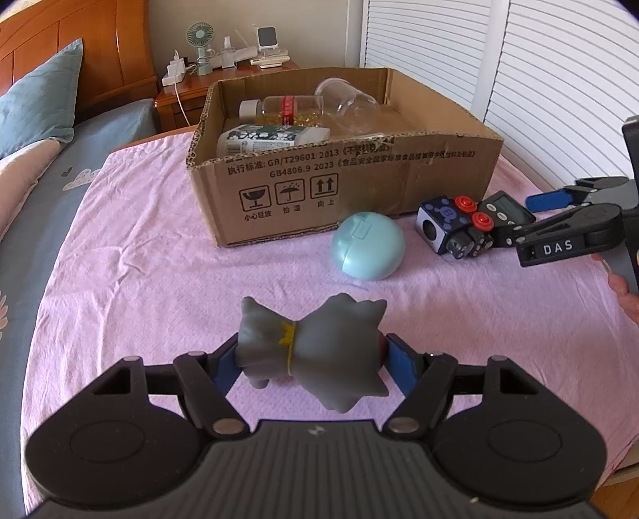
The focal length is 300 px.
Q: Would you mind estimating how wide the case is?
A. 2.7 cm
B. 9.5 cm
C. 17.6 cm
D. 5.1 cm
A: D
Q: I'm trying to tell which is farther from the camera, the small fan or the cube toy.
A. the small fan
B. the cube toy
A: A
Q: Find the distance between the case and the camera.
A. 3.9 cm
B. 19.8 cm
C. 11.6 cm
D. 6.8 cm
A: B
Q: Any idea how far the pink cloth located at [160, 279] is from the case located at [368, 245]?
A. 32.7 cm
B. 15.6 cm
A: B
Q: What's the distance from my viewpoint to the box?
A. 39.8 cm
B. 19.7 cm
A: B
